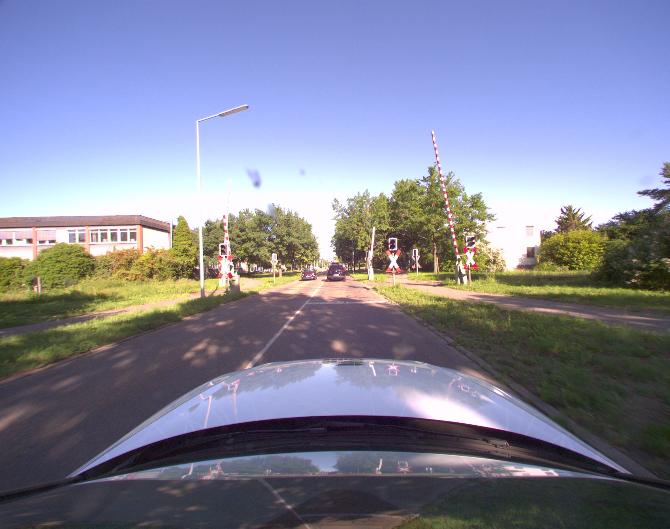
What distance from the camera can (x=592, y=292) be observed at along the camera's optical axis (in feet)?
30.4

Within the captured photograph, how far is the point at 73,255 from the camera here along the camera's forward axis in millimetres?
21895

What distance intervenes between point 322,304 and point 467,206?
25.9m

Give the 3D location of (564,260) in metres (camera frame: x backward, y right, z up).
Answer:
(-34.43, 30.84, 0.32)

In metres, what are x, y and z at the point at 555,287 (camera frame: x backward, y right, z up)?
(-11.05, 9.51, -1.08)

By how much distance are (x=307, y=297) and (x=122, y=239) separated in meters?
39.3

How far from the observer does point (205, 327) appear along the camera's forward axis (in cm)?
661

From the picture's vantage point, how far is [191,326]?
275 inches

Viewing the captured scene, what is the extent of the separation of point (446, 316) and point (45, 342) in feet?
28.1

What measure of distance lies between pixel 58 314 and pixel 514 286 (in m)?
20.2

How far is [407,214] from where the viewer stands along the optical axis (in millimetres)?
30156

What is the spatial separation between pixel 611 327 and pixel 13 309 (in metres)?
22.0

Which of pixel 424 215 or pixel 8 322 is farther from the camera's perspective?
pixel 424 215

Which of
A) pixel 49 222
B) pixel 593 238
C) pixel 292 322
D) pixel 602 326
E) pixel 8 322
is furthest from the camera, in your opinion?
pixel 593 238

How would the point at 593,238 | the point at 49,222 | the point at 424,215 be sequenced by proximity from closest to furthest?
the point at 424,215
the point at 49,222
the point at 593,238

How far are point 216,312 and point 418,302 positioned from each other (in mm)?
7332

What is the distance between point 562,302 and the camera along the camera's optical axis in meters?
7.99

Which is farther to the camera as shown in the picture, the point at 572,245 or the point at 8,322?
the point at 572,245

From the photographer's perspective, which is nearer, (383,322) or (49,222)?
(383,322)

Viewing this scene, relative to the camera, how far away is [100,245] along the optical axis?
31.4m

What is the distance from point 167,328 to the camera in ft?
22.4

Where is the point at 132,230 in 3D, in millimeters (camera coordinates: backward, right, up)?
(-34920, -28889, 4480)

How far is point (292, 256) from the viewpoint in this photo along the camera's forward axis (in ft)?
158
